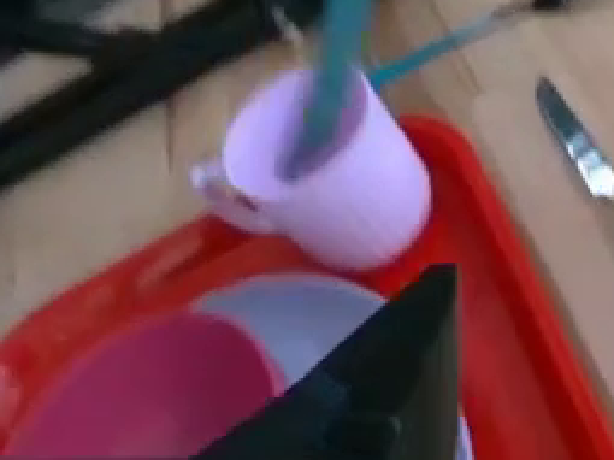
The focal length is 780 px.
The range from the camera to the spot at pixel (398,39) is 0.557 meters.
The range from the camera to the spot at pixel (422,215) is 0.436 meters.
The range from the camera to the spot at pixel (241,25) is 0.633 meters.
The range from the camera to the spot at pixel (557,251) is 0.395 meters.
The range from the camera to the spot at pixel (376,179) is 0.396 meters.
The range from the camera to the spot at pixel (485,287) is 0.405 meters.
